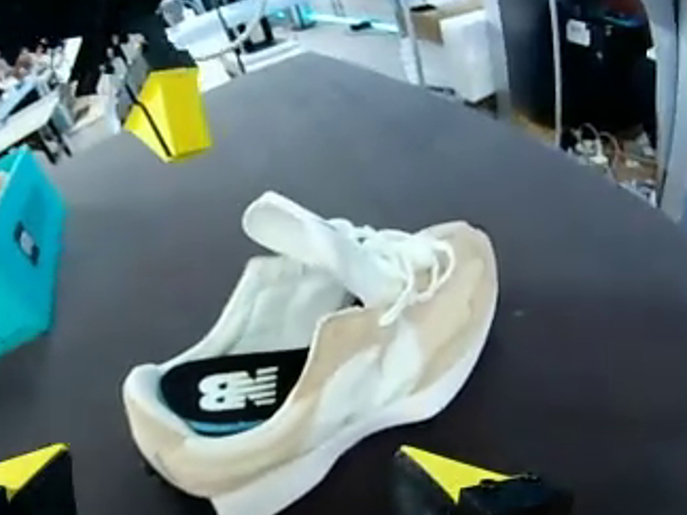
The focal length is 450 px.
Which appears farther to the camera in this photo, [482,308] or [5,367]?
[5,367]

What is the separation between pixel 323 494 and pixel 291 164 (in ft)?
1.449

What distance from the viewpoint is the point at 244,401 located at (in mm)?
235

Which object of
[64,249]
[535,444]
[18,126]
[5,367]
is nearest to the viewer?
[535,444]

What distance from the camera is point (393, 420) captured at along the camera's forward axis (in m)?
0.279

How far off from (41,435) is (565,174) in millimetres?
610

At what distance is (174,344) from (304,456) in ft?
0.645

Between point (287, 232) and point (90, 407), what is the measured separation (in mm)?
266

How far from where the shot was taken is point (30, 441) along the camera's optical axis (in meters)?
0.313

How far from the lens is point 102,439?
311 mm

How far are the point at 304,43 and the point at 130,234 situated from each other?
13.987 ft

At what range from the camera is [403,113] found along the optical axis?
65.5 cm

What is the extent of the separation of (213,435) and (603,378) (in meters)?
0.271

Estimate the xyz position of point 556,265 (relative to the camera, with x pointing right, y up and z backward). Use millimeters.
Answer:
(194, -5, -373)

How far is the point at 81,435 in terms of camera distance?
317mm

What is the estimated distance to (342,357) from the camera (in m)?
0.228

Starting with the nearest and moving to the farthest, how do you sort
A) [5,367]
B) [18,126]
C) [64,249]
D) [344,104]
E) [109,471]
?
1. [109,471]
2. [5,367]
3. [64,249]
4. [344,104]
5. [18,126]

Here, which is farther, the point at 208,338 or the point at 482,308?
the point at 482,308

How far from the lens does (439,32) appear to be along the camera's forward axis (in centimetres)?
193.7

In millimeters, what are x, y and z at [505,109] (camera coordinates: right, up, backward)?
(852, 740, -2096)

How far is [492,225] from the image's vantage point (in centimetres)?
42.9

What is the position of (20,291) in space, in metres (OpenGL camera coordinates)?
(-0.350, -0.034, -0.398)

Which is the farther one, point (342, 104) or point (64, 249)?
point (342, 104)
